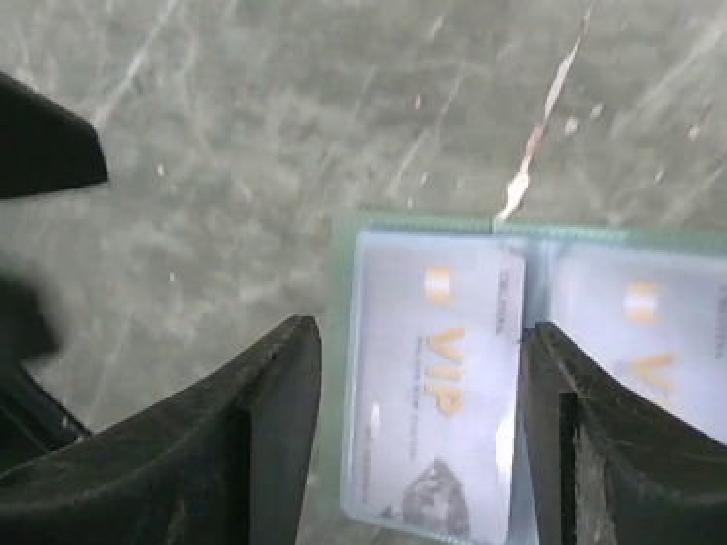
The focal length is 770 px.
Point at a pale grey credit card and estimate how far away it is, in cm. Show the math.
Pixel: (436, 313)
Opposite edges: (424, 530), (442, 236)
Span in the image = sqrt((442 - 424)**2 + (530 - 236)**2) = 295 px
Actual span ~ 9.1 cm
Distance = focal length * actual span / span in the image = 770 * 9.1 / 295 = 23.8 cm
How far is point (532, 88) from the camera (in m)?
0.235
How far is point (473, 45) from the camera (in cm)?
24.5
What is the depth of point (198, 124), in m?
0.303
